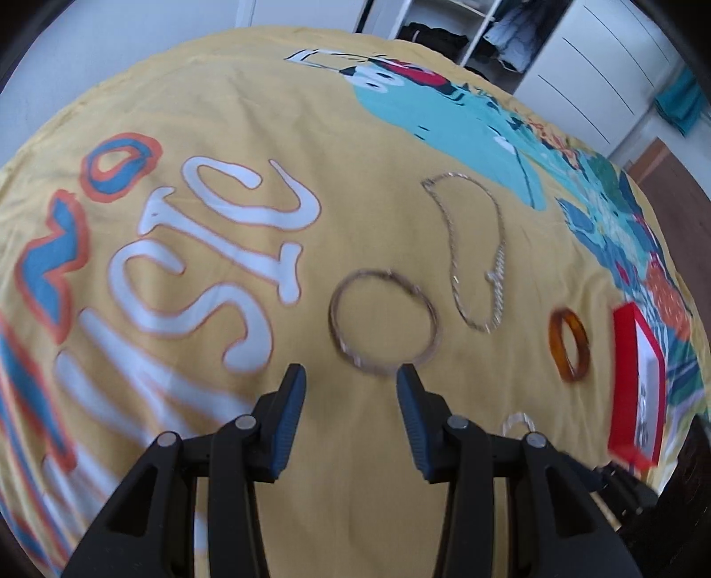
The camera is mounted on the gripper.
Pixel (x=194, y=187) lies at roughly 15 cm from the camera.
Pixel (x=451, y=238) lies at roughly 20 cm from the camera.
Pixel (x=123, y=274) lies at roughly 11 cm from the camera.
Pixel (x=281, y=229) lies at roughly 16 cm from the camera.
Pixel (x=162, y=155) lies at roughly 16 cm from the camera.
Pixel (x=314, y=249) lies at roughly 16 cm from the camera.
